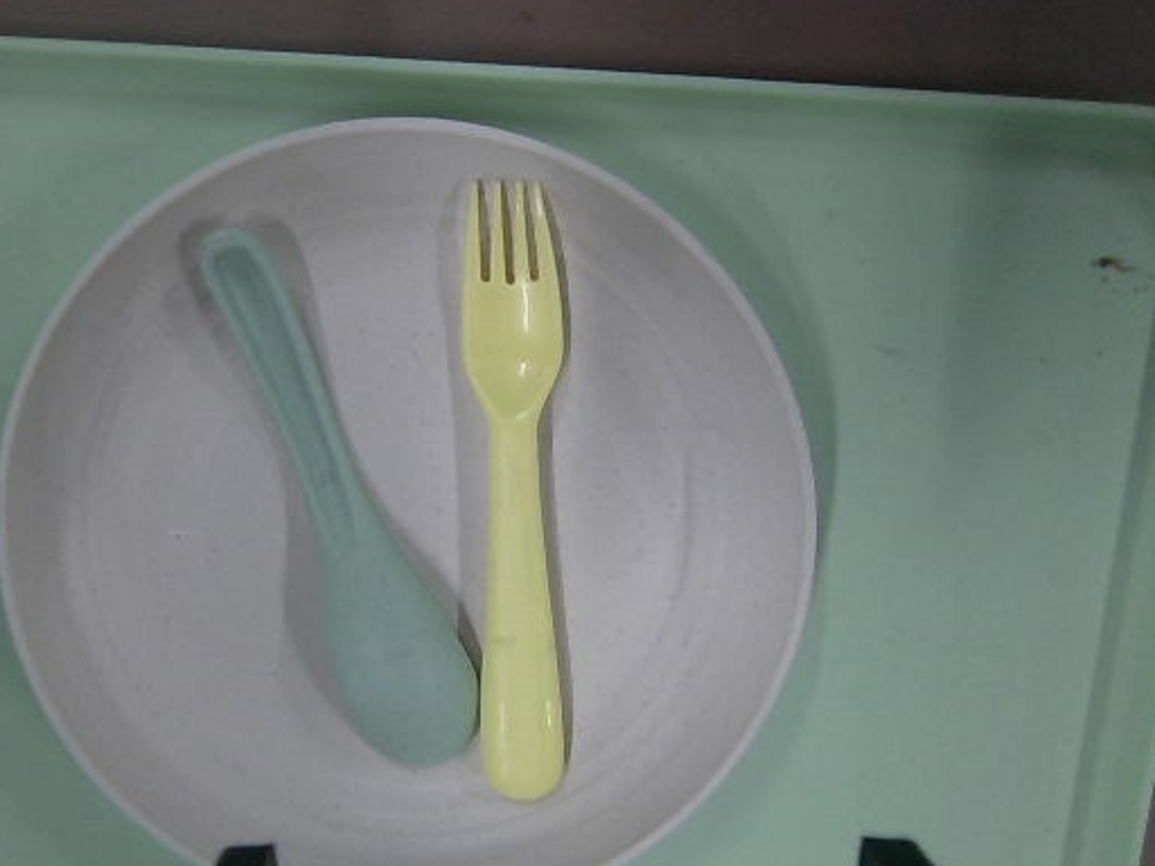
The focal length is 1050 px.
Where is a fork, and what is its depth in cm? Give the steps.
Pixel: (519, 544)
Opposite edges: (513, 183), (513, 799)
Span in the image = 799 - 183 = 616 px
Real span ≈ 16.0 cm
Depth = focal length × real span / span in the image = 1050 × 16.0 / 616 = 27.3 cm
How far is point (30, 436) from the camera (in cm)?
25.0
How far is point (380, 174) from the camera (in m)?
0.250
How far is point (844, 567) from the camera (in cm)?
28.3
